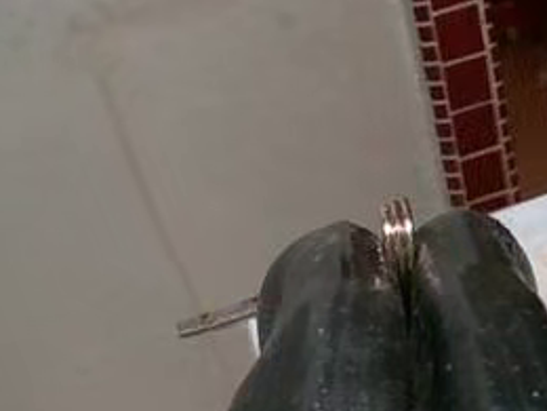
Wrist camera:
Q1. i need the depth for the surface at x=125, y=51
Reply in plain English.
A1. Roughly 0.783 m.

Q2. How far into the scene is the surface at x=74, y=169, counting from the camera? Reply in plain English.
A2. 0.824 m, roughly.

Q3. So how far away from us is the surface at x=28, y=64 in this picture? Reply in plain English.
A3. Roughly 0.777 m from the viewpoint.

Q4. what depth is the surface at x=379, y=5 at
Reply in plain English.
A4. Depth: 0.783 m.

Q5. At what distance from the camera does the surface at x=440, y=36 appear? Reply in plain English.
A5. It's roughly 0.780 m from the lens.

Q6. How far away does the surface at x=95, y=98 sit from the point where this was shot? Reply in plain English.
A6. It's 0.798 m away.

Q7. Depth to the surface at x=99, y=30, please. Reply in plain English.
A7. 0.773 m or so.

